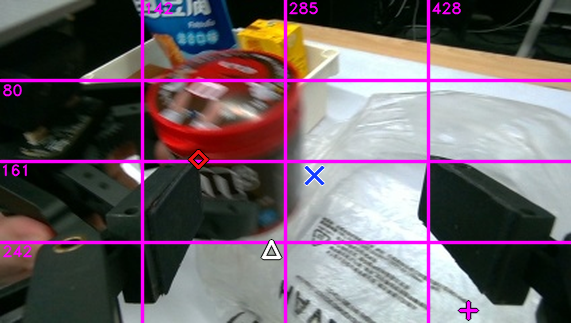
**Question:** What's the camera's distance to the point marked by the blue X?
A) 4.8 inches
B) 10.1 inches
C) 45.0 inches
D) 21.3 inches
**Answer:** B

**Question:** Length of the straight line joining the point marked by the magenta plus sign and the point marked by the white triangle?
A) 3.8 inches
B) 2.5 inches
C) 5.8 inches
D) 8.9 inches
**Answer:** C

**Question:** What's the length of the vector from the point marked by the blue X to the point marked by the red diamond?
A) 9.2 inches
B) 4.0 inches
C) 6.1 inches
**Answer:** C

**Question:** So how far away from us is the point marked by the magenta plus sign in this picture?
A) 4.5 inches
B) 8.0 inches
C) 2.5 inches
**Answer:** B

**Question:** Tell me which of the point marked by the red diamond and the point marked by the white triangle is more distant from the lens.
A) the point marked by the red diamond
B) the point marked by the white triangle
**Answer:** B

